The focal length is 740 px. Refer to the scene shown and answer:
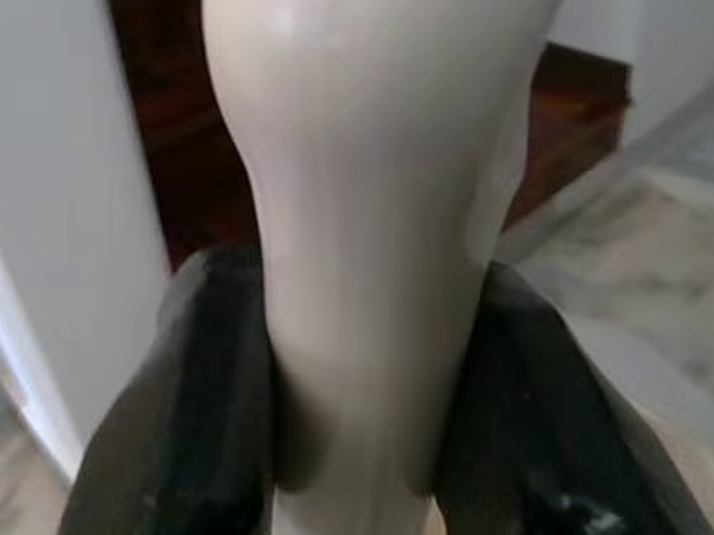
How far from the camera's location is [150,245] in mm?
708

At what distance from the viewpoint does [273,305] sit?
0.07 m

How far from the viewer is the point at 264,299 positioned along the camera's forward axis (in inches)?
2.90

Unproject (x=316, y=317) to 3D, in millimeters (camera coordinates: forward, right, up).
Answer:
(67, -4, -5)

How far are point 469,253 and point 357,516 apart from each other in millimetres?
37

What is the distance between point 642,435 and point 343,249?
29 millimetres

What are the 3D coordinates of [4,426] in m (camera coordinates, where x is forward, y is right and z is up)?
(1.037, -0.509, -0.229)

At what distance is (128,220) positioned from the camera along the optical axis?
67.8 cm

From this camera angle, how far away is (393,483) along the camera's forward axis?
0.268ft

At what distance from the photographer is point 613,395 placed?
65 millimetres

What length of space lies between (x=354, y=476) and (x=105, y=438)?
0.096 ft

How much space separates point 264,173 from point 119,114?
1.982ft

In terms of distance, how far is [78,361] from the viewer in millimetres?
708

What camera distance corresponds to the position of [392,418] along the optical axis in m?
0.07

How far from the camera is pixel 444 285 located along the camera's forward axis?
66 mm

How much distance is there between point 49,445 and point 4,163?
451mm

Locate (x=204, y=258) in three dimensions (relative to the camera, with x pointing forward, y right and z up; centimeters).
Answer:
(8.1, -1.7, 0.1)
